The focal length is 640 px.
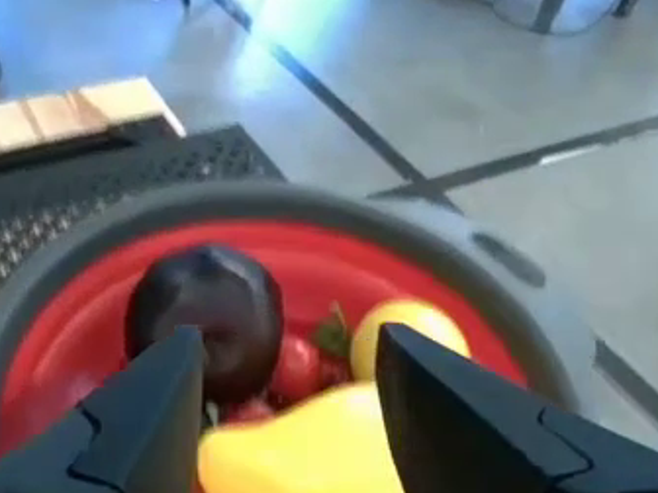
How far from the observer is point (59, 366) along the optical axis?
0.728 feet

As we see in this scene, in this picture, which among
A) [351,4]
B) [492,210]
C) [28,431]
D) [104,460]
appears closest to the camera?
[104,460]

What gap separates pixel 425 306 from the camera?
0.828ft

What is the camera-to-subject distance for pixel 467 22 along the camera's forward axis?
308.1cm

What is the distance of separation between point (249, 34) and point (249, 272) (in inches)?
104.55

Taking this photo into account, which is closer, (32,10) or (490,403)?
(490,403)

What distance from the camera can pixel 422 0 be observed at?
3.202 m

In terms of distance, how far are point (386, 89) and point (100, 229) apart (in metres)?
2.373

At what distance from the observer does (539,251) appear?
6.421 feet

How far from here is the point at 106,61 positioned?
91.80 inches

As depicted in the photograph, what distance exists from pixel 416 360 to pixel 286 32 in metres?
2.817

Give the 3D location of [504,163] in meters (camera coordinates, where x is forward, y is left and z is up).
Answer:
(2.269, -0.584, 0.283)

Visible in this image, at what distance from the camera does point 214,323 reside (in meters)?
0.205

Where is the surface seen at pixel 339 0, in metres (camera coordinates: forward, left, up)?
(3.051, -0.042, 1.160)

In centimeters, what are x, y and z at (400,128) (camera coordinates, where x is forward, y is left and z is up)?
(232.7, -24.4, 42.1)

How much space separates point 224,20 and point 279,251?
8.844 ft

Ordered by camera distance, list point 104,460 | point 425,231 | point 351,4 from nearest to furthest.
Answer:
1. point 104,460
2. point 425,231
3. point 351,4

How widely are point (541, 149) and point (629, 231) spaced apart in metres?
0.442

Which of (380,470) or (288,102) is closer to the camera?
(380,470)

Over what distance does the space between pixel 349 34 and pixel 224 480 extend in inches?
111.60

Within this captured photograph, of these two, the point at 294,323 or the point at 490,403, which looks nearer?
the point at 490,403

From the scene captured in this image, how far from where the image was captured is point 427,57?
2.757m

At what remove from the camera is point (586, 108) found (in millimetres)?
2637
